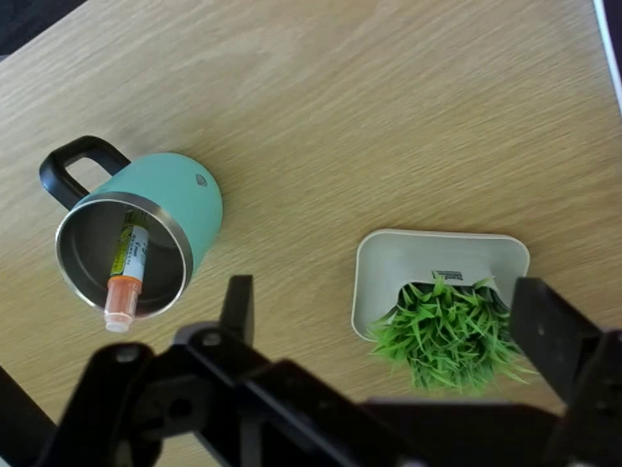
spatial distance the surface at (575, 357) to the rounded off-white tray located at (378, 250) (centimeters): 29.1
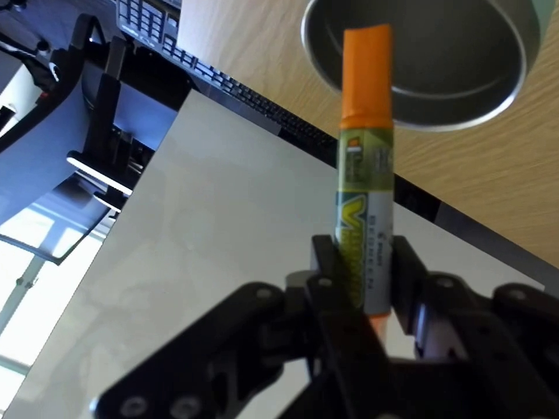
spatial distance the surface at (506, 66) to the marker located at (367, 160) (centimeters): 7.1
